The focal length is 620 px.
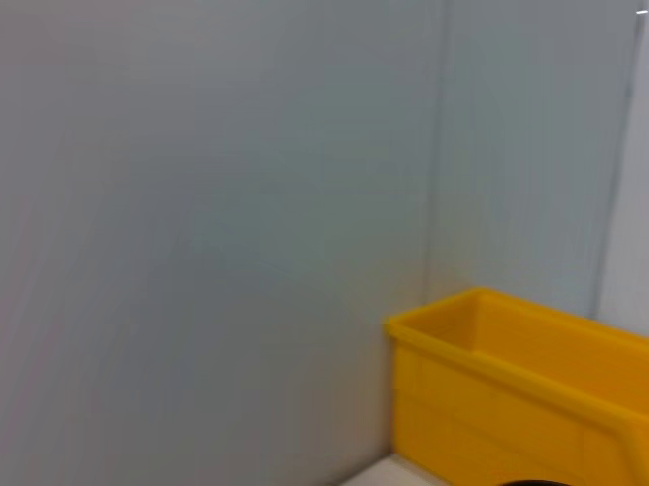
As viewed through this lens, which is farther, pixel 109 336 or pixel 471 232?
pixel 471 232

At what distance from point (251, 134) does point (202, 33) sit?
0.200 ft

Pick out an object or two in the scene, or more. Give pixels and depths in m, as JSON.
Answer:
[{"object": "trash can", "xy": [527, 404], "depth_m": 0.415}]

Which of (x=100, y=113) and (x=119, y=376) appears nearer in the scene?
(x=100, y=113)

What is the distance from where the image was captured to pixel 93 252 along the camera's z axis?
0.989 feet

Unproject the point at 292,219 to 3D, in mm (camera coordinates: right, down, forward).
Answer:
(-16, -17, 391)

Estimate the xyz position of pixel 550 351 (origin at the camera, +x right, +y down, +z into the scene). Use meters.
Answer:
(0.199, 0.091, 0.534)

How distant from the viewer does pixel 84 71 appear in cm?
27.9

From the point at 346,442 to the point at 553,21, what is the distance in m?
0.42

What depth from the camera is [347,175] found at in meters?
0.42

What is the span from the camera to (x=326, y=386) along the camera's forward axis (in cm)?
45.3

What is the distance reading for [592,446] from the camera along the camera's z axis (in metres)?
0.39

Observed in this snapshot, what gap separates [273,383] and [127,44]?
0.756 ft

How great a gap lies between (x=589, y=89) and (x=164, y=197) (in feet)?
1.74

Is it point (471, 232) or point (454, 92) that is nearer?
point (454, 92)

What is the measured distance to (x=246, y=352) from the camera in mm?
389

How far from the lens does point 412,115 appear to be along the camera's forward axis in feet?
1.50

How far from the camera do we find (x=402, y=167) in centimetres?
46.1
